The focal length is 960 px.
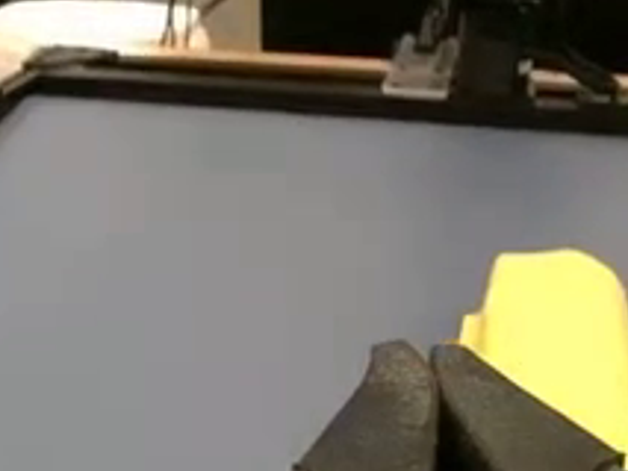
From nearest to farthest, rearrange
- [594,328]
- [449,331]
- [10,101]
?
[594,328] → [449,331] → [10,101]

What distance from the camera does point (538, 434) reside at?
8.1 centimetres

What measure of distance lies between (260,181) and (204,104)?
0.16 m

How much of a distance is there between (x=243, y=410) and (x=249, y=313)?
0.258 feet

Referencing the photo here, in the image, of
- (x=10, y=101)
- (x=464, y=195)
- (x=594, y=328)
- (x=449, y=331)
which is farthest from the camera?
(x=10, y=101)

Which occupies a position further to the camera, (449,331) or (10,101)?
(10,101)

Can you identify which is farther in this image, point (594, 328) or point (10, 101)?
point (10, 101)

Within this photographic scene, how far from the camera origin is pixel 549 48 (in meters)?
0.71

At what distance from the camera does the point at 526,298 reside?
15.02 inches

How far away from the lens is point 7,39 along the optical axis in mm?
2035

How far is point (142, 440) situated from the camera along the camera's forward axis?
1.209 feet

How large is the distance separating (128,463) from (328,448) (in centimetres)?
29.4

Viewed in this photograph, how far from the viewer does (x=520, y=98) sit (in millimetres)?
709

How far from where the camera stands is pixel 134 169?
2.062 ft

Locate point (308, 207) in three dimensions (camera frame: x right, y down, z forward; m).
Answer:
(-0.003, -0.017, 0.574)

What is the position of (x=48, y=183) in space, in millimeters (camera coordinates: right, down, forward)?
(-166, -32, 607)

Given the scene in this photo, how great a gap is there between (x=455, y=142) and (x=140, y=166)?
22.2 centimetres

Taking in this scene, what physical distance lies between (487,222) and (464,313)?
11.3cm

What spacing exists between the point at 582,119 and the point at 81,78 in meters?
0.39

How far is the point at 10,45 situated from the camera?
2.02 meters

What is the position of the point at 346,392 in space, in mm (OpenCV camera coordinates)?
(14, 66, 398)

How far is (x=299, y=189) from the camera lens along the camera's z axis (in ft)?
1.96
